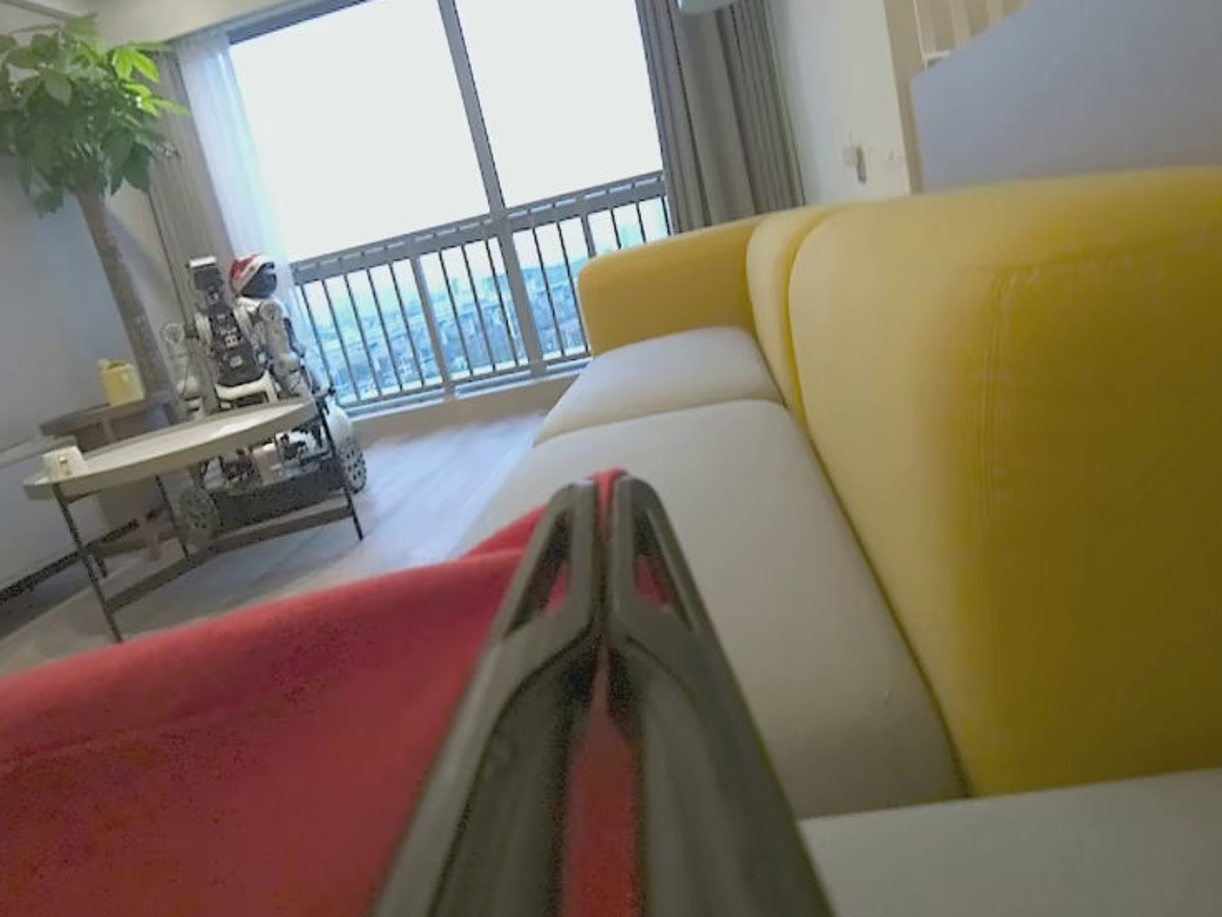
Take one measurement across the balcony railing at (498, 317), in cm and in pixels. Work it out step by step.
Real size ≈ 83.2 cm
Endpoints: (473, 218), (514, 379)
Apparent size = √((514 - 473)² + (379 - 218)²) = 166 px
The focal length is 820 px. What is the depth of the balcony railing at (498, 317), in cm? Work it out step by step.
Depth = focal length × real size / apparent size = 820 × 83.2 / 166 = 411.0 cm
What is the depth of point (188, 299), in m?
3.990
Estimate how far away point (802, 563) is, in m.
0.843
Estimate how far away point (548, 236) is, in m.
4.058
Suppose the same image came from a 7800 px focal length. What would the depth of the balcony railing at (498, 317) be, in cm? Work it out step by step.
Depth = focal length × real size / apparent size = 7800 × 83.2 / 166 = 3909.4 cm
